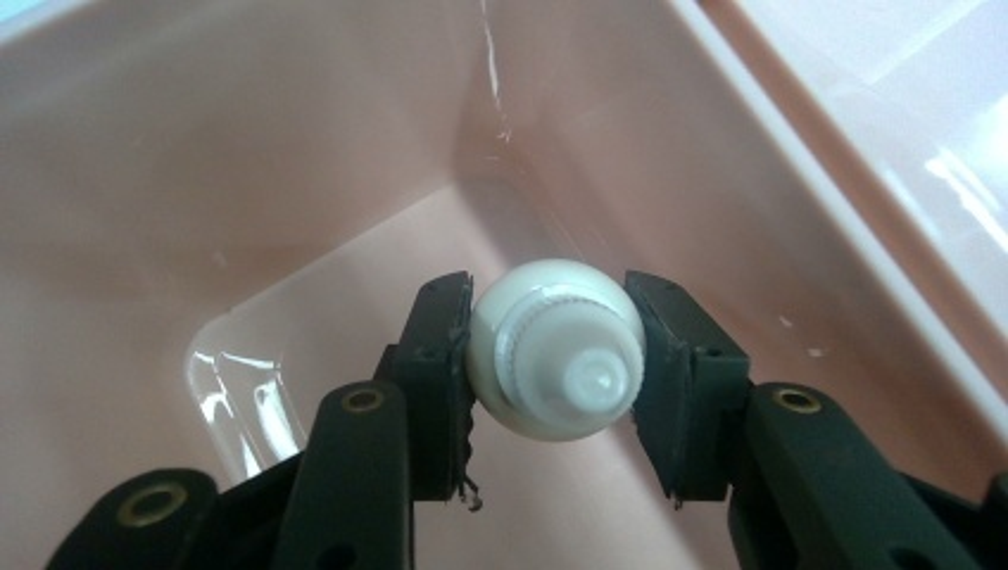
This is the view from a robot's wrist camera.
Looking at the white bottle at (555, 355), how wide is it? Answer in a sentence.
In reality, the white bottle at (555, 355) is 27 mm wide.
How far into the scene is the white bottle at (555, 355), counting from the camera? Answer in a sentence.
From where the picture was taken, the white bottle at (555, 355) is about 77 mm away.
